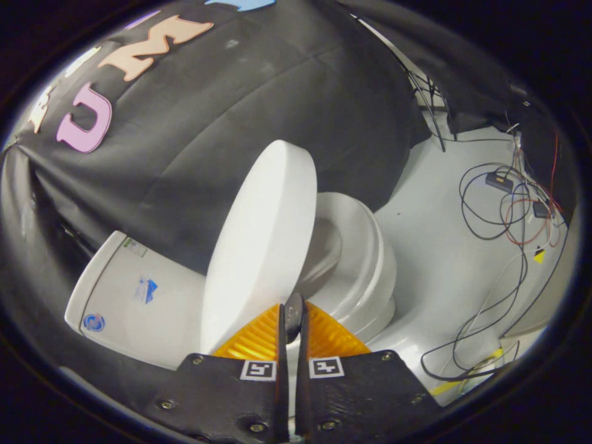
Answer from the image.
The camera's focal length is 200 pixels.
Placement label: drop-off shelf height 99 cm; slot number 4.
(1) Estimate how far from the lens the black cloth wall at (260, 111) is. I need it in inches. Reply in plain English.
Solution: The camera is 20.9 inches from the black cloth wall at (260, 111).
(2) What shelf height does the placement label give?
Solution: 99 cm
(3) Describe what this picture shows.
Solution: A fisheye view shows a gripper with yellow fingers in front of a white toilet with its lid raised, with black cloth behind it and loose cables on the floor to the right.
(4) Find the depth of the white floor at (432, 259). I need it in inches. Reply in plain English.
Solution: Approximately 19.6 inches.
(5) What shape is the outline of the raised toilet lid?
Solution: The raised lid has a rounded, oval outline.
